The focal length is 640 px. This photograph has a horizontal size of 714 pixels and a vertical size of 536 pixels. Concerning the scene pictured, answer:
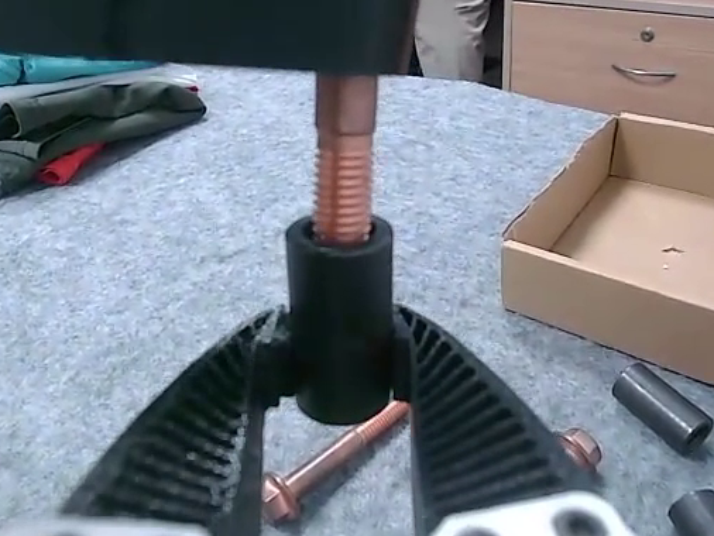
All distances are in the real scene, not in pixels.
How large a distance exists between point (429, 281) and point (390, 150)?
154 mm

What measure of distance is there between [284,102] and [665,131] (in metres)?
0.314

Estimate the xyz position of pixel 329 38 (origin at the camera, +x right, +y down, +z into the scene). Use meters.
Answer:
(-0.004, -0.032, 0.089)

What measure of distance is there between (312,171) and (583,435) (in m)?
0.271

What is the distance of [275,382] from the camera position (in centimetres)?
12.2

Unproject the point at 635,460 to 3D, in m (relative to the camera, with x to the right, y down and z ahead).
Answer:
(0.104, 0.072, 0.241)

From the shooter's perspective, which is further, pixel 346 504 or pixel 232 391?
pixel 346 504

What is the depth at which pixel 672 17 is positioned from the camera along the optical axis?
1201 millimetres

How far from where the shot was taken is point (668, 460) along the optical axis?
23.9cm

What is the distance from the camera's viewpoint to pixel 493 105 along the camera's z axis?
498 mm

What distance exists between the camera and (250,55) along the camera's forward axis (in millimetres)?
81

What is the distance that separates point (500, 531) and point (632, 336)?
0.223 m

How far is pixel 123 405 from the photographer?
11.87 inches

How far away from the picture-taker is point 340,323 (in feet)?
0.386

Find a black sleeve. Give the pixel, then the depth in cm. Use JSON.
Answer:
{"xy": [339, 288], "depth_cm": 11.4}

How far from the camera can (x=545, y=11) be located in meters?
1.362

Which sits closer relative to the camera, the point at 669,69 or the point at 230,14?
the point at 230,14

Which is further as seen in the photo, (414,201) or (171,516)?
(414,201)
